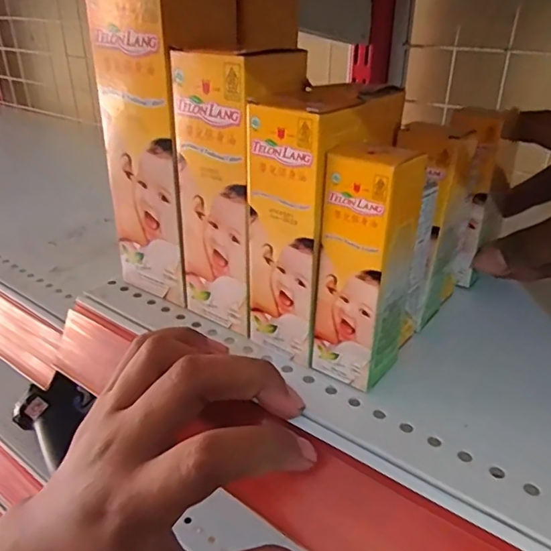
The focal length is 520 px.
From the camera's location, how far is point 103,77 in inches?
10.62

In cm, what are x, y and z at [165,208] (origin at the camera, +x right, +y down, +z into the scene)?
(-5.9, -3.6, 28.0)

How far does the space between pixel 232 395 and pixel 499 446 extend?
0.111m

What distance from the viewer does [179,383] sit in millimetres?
213

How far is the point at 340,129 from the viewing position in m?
0.214

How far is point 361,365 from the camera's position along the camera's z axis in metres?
0.235

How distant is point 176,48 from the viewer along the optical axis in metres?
0.237

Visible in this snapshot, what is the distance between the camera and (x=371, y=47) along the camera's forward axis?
19.37 inches

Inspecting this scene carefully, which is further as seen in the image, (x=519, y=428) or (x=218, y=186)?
(x=218, y=186)

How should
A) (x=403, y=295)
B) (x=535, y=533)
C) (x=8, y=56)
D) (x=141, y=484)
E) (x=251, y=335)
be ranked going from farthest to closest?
(x=8, y=56) > (x=251, y=335) > (x=403, y=295) > (x=141, y=484) > (x=535, y=533)

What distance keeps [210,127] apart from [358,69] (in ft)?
1.027

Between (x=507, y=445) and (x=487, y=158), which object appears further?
(x=487, y=158)

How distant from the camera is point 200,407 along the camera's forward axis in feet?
0.701

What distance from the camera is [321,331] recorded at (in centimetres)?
24.3

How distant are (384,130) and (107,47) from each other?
142 millimetres

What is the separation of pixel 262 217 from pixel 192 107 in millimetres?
61

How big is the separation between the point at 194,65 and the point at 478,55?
0.331 m

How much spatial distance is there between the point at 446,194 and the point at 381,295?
68 mm

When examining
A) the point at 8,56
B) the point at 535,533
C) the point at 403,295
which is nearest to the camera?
the point at 535,533

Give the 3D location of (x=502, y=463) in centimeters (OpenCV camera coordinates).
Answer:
(8.9, 7.4, 20.6)

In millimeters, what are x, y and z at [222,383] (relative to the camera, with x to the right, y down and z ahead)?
(-22, 44, 214)

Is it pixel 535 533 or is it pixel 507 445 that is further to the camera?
pixel 507 445

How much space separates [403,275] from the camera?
0.233 metres
